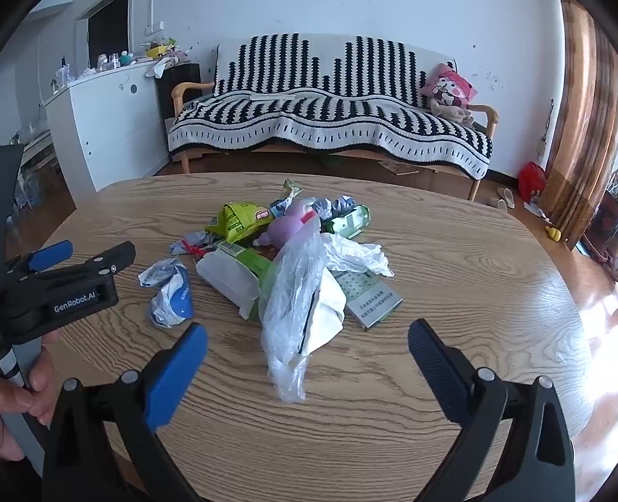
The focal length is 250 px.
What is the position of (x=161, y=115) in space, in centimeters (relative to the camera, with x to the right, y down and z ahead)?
(-109.6, -101.7, 138.1)

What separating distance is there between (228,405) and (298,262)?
0.146 metres

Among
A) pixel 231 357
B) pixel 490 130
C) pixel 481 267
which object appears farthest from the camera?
pixel 490 130

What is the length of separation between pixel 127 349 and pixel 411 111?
1.332 meters

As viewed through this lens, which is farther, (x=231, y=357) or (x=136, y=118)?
(x=136, y=118)

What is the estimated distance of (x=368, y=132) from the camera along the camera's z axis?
946mm

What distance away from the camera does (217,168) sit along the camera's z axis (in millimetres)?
1527

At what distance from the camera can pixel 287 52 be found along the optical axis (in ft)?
3.828

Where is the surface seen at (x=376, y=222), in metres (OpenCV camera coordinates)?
(0.109, -0.047, 0.385)

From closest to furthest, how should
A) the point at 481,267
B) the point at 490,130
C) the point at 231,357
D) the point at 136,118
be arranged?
1. the point at 231,357
2. the point at 481,267
3. the point at 490,130
4. the point at 136,118

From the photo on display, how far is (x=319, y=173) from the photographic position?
145.9 cm

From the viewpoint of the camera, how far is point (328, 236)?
28.6 centimetres

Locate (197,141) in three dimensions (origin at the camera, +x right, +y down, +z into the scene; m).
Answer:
(-0.548, -0.540, 1.038)

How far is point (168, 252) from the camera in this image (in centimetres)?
32.3

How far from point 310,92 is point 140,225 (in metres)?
1.299

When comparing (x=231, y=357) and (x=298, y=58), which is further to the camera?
(x=298, y=58)

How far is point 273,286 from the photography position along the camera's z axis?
0.670ft

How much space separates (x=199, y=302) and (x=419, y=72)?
167.9cm

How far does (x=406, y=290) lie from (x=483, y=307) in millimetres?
118

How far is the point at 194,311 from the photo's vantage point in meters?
0.255

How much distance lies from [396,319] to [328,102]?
3.585ft

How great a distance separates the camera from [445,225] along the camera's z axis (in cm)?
38.8

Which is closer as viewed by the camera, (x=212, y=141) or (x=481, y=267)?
(x=481, y=267)
